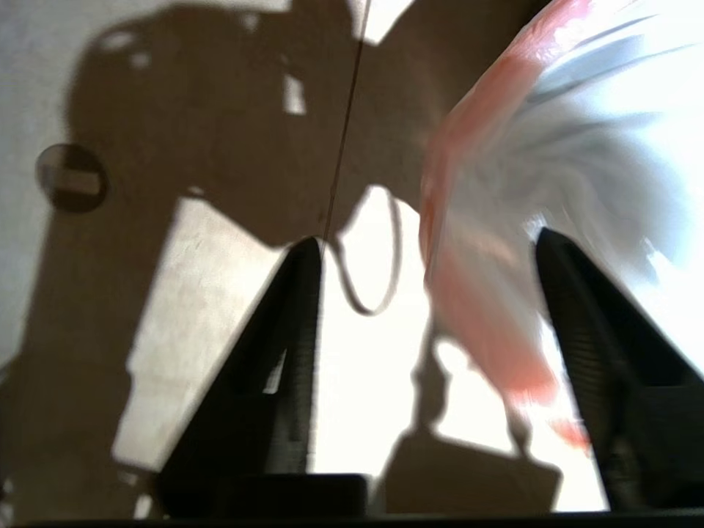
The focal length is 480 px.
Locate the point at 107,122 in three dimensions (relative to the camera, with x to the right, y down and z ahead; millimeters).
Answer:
(-204, -118, 414)

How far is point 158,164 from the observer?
422mm

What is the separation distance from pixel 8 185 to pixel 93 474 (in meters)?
0.306

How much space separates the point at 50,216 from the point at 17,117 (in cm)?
8.4

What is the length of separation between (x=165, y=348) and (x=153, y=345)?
0.012 metres

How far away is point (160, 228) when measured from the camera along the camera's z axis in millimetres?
439

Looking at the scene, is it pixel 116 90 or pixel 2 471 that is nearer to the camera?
pixel 116 90

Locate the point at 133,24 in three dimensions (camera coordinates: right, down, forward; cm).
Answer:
(-17.1, -18.9, 39.0)

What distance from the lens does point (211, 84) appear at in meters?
0.399

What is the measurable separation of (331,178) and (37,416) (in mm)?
391

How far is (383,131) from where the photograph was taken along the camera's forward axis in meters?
0.401

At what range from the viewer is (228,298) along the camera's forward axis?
1.495 feet

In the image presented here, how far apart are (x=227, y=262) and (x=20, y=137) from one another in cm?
19.8

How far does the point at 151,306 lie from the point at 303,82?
9.85 inches

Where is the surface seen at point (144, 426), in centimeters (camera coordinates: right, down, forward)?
(-21.3, 16.7, 50.2)

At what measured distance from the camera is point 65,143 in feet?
1.384

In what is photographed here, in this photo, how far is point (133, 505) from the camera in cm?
53.5

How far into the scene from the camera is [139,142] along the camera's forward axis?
1.369 feet

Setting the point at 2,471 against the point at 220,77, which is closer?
the point at 220,77

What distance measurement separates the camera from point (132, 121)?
0.412 m
